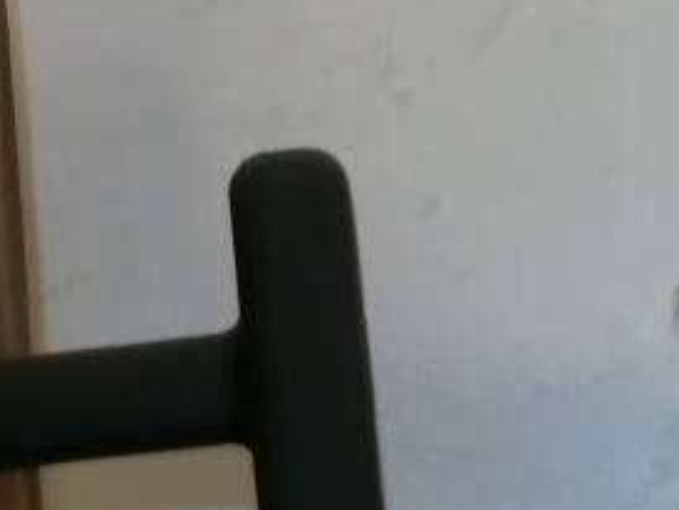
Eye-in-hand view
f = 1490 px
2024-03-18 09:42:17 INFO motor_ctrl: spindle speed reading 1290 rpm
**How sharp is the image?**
The image is soft and slightly blurry, with little fine detail.

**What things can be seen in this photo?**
Dark bars joined together, a pale marked surface, a brown strip

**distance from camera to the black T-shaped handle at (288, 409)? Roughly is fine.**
169 mm

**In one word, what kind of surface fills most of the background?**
Wall

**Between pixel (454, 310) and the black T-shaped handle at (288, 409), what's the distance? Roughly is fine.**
81 mm

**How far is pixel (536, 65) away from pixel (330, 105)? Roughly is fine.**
35 mm

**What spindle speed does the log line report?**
1290 rpm

